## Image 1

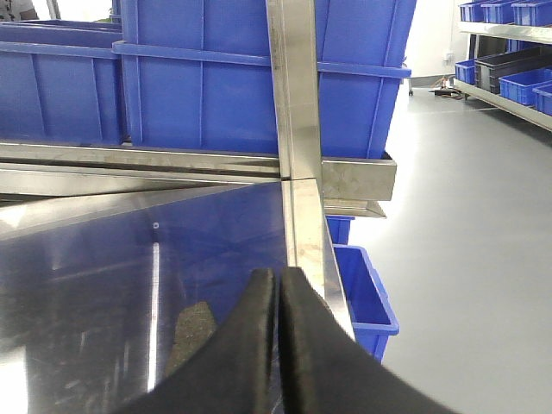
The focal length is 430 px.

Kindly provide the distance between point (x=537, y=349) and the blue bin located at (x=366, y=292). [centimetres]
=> 65.9
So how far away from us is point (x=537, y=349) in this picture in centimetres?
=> 143.8
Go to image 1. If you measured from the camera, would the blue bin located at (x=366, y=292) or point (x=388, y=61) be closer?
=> point (x=388, y=61)
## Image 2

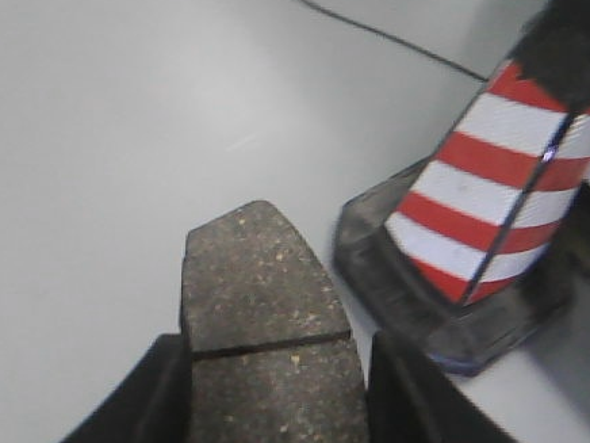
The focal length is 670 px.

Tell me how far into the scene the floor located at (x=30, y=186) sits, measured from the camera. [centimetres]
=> 121.4
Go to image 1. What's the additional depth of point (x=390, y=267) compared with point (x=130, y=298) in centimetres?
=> 148.3
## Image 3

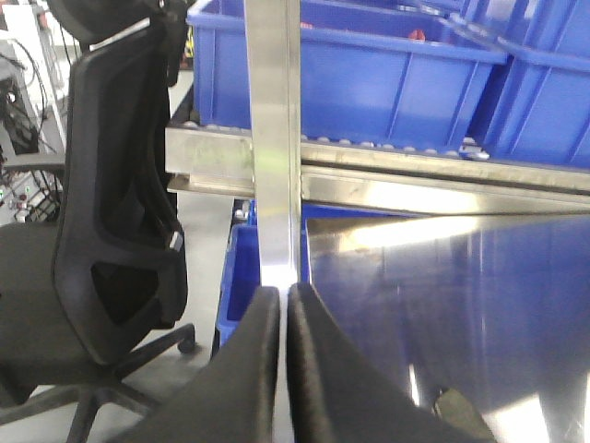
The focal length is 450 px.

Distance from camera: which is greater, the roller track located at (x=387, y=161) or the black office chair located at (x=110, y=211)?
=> black office chair
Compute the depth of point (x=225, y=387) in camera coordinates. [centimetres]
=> 7.2
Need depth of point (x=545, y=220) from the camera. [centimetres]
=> 65.7
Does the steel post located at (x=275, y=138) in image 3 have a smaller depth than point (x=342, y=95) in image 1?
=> yes
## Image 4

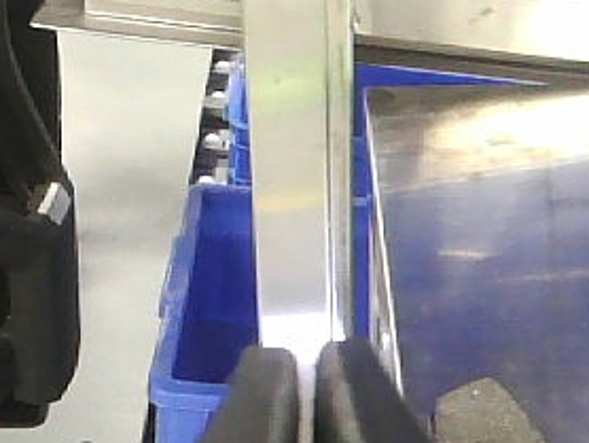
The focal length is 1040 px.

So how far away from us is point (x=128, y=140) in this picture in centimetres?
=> 237.6
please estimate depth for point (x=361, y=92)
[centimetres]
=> 63.7
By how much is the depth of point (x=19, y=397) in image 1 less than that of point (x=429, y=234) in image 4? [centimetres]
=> 16.9
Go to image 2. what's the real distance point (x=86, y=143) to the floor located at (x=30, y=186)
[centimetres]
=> 13.6
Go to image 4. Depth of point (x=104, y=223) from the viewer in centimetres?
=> 205.9
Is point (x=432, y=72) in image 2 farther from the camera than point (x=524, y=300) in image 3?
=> yes
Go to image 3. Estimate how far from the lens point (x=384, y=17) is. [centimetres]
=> 89.8
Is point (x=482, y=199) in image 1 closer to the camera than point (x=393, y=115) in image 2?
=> no
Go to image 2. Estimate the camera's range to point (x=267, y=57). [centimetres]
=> 146.8
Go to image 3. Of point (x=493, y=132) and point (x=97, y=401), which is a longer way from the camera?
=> point (x=97, y=401)
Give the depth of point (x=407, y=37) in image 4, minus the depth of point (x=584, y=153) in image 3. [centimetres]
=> -11.4
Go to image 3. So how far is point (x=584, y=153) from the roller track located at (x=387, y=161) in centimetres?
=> 33.2
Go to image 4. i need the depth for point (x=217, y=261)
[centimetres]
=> 113.1
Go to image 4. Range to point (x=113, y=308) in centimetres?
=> 181.7
